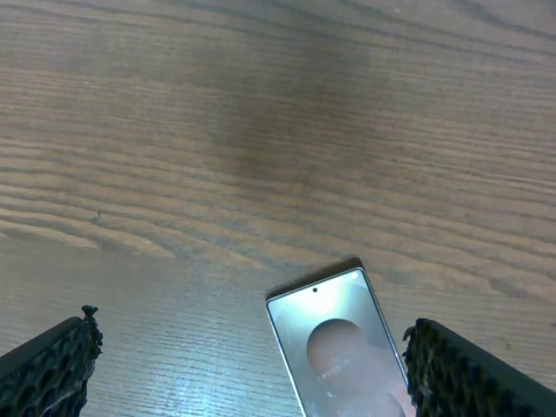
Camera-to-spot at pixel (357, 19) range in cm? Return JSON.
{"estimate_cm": 32.3}
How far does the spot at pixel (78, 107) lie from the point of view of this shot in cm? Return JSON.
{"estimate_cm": 30.3}
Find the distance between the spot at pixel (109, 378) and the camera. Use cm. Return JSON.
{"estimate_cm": 27.3}
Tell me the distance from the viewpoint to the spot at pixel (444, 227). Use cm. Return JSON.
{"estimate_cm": 30.0}
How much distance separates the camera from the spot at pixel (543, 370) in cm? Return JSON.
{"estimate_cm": 28.7}
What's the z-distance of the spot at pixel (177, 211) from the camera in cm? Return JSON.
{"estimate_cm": 29.3}
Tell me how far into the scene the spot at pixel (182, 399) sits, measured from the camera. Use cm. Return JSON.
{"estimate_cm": 27.3}
